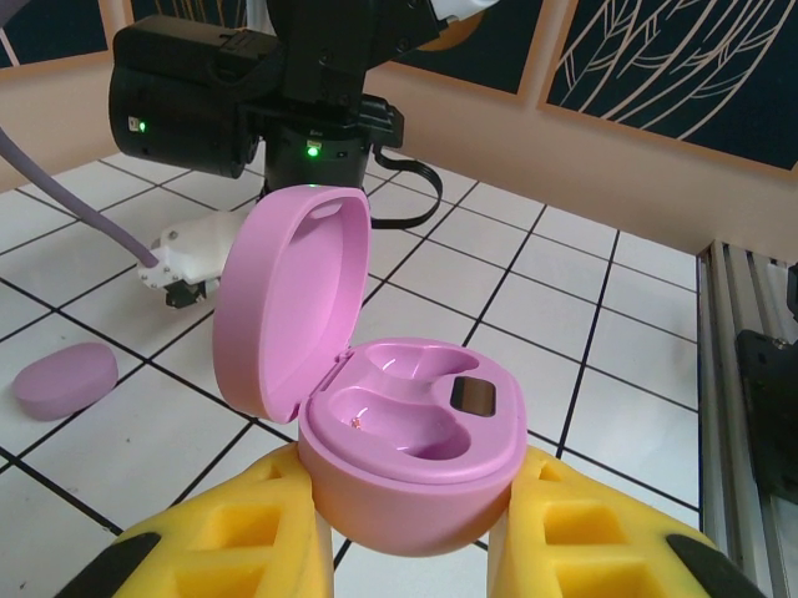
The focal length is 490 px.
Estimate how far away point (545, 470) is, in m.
0.081
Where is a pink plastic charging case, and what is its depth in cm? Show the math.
Pixel: (412, 470)
Edge pixels: (241, 231), (485, 530)
Size in pixels = sqrt((485 - 241)^2 + (530 - 231)^2) = 386 px
True size: about 5.8 cm
Depth = focal length * true size / size in pixels = 490 * 5.8 / 386 = 7.4 cm
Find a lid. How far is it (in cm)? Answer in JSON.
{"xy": [289, 299], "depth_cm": 9.7}
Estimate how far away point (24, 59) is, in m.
0.499
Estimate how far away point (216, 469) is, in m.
0.311
